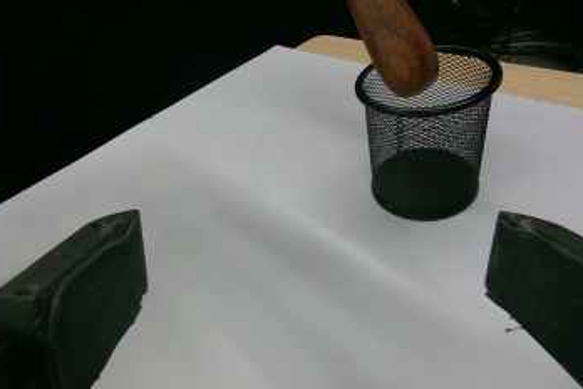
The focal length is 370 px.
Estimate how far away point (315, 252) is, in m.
0.279
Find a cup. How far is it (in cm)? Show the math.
Location: (428, 126)
Opposite edges: (367, 132), (484, 132)
Size in pixels = 484 - 367 = 117 px
True size ≈ 7.5 cm
Depth = focal length × true size / size in pixels = 370 × 7.5 / 117 = 23.7 cm
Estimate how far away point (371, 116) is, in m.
0.242
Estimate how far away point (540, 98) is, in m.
0.363
